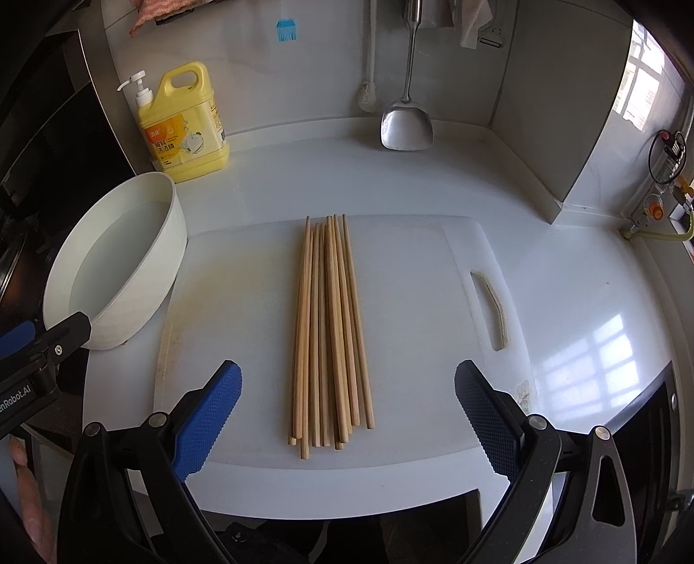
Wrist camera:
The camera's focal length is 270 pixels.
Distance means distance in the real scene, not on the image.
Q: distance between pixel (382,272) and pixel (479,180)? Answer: I get 28 centimetres.
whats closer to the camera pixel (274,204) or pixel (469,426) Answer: pixel (469,426)
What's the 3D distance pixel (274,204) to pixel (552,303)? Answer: ~40 centimetres
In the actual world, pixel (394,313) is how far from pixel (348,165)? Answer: About 27 centimetres, straight-line.
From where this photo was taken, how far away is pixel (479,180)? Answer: It's 39 centimetres away.
